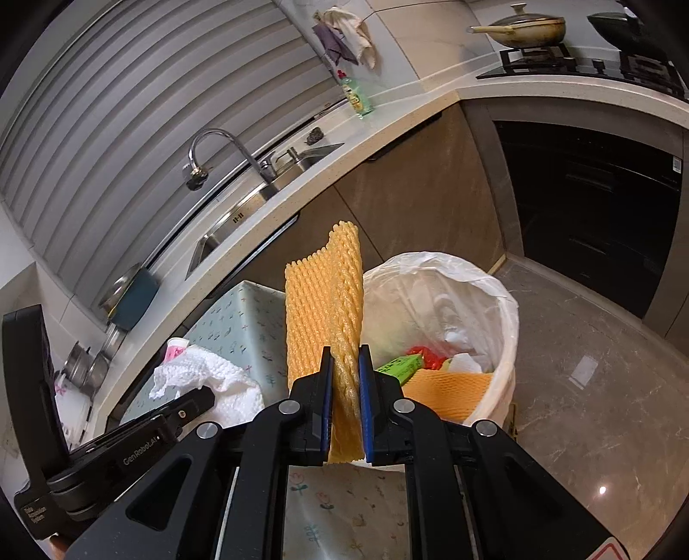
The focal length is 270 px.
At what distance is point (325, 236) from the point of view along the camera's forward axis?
645 mm

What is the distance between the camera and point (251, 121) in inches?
36.43

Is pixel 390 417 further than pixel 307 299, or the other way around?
pixel 307 299

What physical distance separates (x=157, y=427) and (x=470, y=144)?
954 mm

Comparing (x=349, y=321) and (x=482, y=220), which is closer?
(x=349, y=321)

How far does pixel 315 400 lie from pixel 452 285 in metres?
0.263

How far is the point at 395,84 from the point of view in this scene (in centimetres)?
76.9

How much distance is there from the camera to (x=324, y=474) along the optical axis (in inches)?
8.40

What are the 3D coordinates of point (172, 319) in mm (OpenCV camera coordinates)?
(-416, 71, 543)

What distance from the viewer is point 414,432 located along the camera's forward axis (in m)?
0.065

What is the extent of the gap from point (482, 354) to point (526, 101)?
640 millimetres

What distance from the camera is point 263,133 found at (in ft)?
3.194

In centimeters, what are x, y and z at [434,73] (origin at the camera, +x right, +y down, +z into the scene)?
(30.7, -75.6, 66.5)

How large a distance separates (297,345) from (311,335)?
0.43 inches

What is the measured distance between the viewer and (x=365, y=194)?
640 millimetres

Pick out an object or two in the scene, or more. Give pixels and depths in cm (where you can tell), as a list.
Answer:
- white liner (495,302): 23.4 cm
- orange foam net sleeve (323,302)

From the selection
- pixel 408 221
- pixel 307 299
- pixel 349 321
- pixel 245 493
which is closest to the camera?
pixel 245 493

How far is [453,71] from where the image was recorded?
0.676 m
